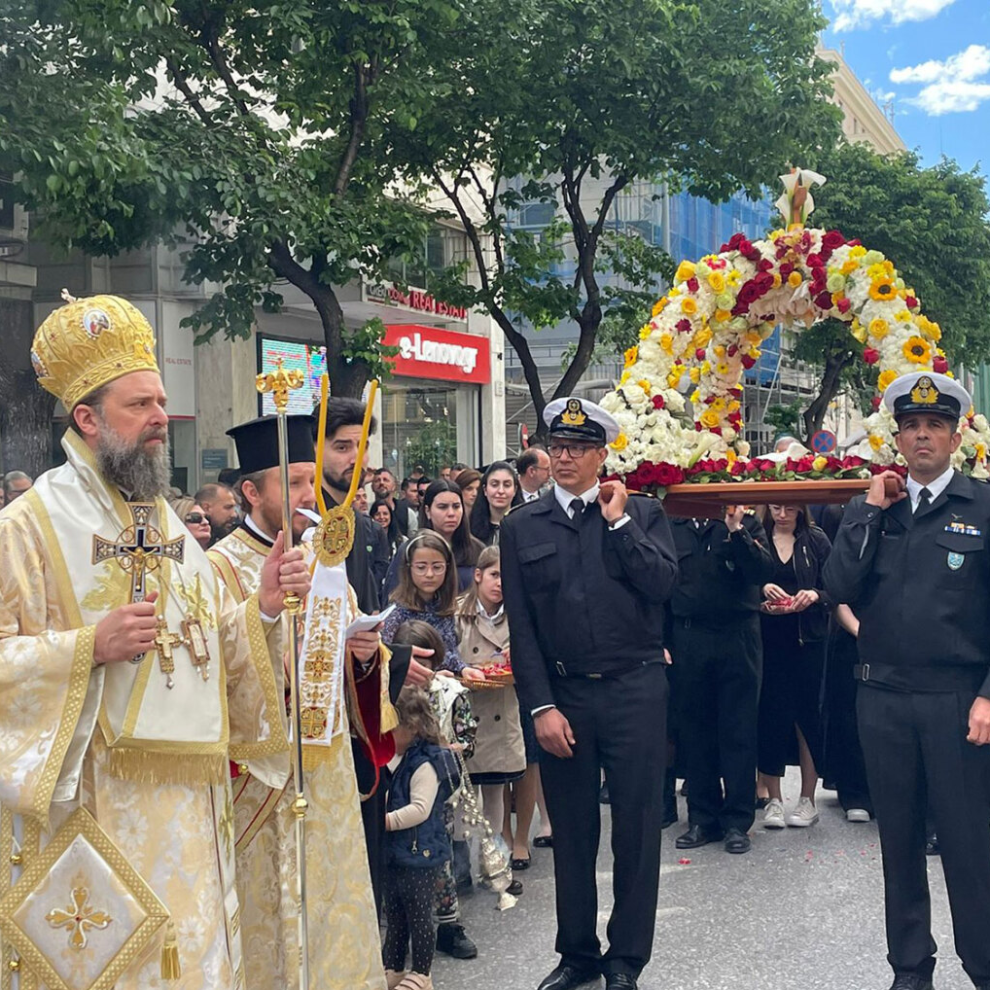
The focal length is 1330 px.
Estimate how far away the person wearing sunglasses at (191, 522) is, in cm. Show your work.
Edges: (177, 499), (211, 544)
Actual size: about 39.2 cm
Size in pixels = sqrt((211 - 177)^2 + (544 - 499)^2) = 56 px
Distance from the camera = focal length * actual size / size in pixels = 1330 * 39.2 / 56 = 931.0 cm
